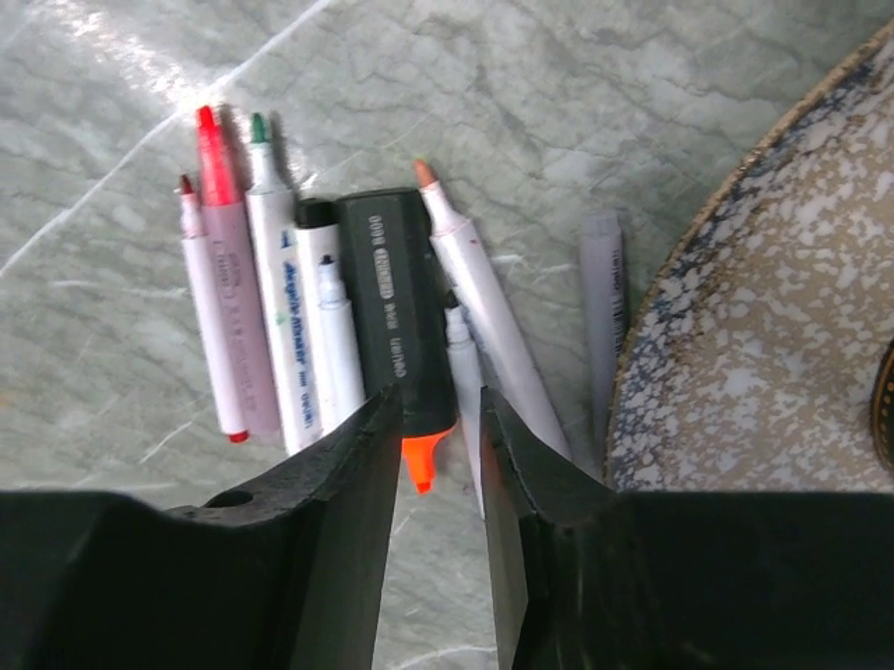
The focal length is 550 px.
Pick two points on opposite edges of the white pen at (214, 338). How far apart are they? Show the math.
Real span ≈ 8.7 cm
Edges: (181, 178), (237, 442)
Apparent span = sqrt((237 - 181)^2 + (442 - 178)^2) = 270 px
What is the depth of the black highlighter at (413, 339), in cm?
16.2
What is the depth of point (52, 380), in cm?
19.2
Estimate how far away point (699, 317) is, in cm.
15.0
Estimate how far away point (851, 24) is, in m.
0.13
